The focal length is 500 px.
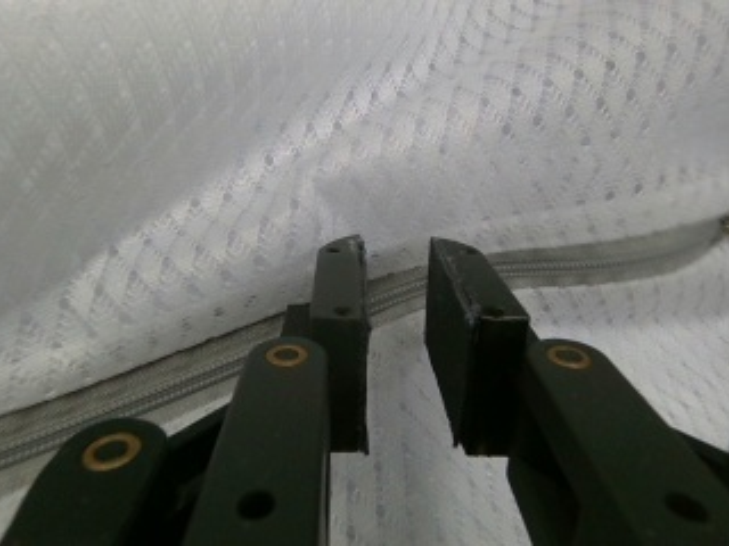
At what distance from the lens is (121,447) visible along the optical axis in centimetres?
5.8

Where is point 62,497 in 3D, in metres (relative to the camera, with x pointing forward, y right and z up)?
(0.050, -0.032, -0.023)

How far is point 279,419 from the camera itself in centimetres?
6.0

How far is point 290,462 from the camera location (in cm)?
5.3

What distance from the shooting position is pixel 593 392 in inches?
2.55

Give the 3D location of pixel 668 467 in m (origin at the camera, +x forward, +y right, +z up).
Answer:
(0.052, 0.032, -0.020)

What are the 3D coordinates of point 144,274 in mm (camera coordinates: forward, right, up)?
(112, -51, 0)

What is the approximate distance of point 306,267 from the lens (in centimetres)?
13.2

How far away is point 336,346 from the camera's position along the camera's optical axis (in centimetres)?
8.0

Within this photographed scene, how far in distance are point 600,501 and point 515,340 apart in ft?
0.10

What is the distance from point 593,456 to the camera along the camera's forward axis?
5.4cm

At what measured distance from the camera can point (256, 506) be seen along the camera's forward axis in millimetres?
50

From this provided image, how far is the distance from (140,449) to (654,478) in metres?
0.06

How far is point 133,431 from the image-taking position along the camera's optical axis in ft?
0.20
